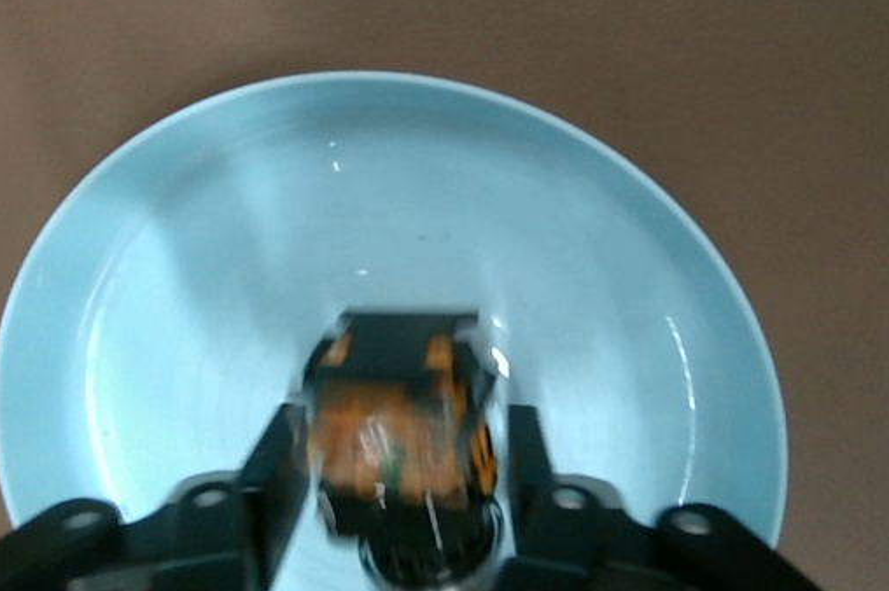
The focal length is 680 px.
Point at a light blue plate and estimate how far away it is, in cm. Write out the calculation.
Pixel: (175, 292)
Opposite edges: (11, 292), (751, 311)
Span in pixels = √((751 - 11)² + (311 - 292)²) = 740 px
Physical span ≈ 16.8 cm
Depth = focal length · physical span / span in pixels = 680 · 16.8 / 740 = 15.4 cm
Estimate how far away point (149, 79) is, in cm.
16.3
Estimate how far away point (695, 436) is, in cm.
16.1
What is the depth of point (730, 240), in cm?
15.9
